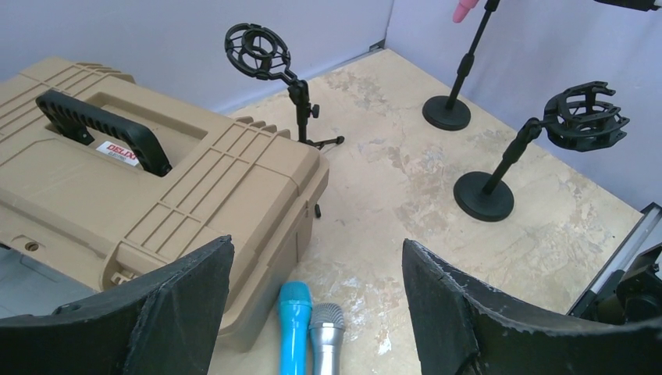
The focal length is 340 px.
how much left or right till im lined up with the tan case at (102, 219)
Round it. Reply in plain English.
The arm's lateral step to align the jaws with the tan case is 8 inches left.
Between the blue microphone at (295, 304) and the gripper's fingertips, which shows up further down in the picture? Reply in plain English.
In the picture, the blue microphone at (295, 304) appears further down.
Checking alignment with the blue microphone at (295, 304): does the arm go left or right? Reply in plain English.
Compared with the jaws, the blue microphone at (295, 304) is off to the left.
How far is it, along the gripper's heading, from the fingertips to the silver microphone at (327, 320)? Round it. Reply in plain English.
The forward distance from the fingertips along the gripper's pointing direction to the silver microphone at (327, 320) is 3 inches.
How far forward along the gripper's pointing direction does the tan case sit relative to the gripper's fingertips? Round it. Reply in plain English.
Ignoring sideways offset, the tan case is ahead of the fingertips along the gripper's pointing direction by 4 inches.
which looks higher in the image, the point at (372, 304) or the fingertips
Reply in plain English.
The fingertips are higher in the image.
